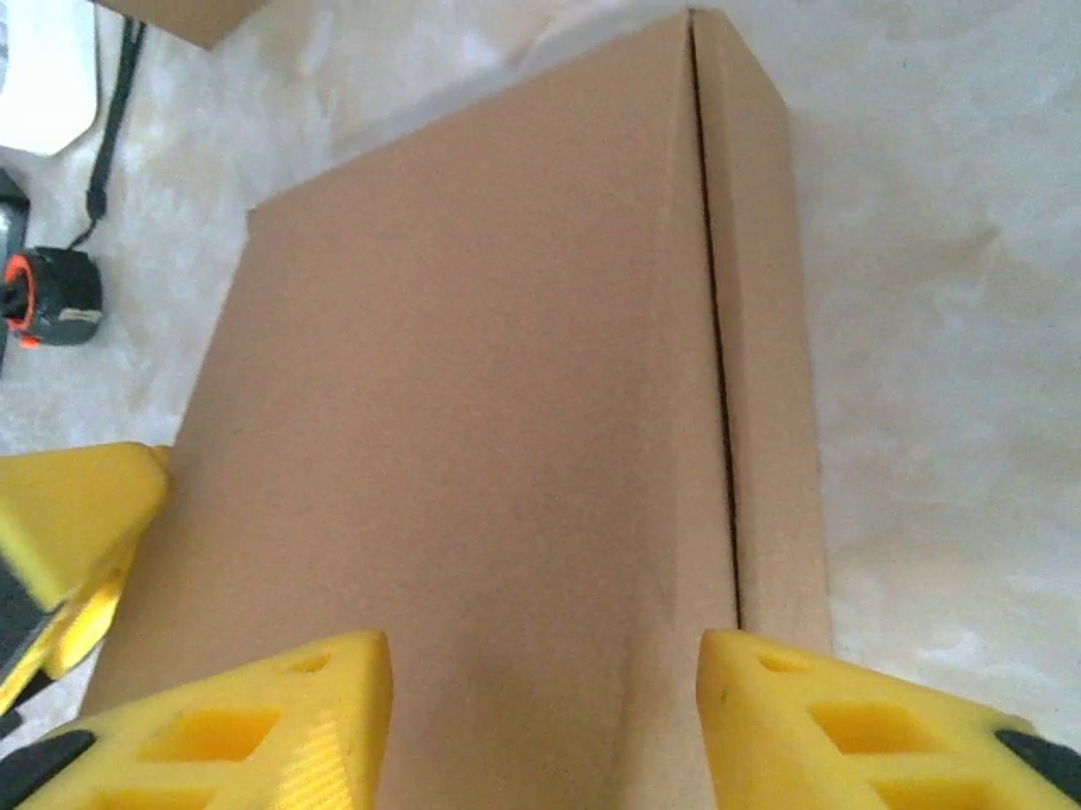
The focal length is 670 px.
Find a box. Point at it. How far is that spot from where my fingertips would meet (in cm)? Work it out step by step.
Where the fingertips would meet: at (545, 663), depth ≈ 9.3 cm
Box: at (470, 439), depth ≈ 12.0 cm
Forward = object depth - fingertip depth = 12.0 - 9.3 = 2.7 cm
Right of the fingertips ≈ -1.3 cm
Down from the fingertips ≈ -3.0 cm
Straight-line distance = √(forward² + right² + down²) = √(2.7² + (-1.3)² + (-3.0)²) = 4.2 cm
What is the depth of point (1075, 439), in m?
0.131
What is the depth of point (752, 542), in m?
0.120
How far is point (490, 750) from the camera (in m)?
0.096
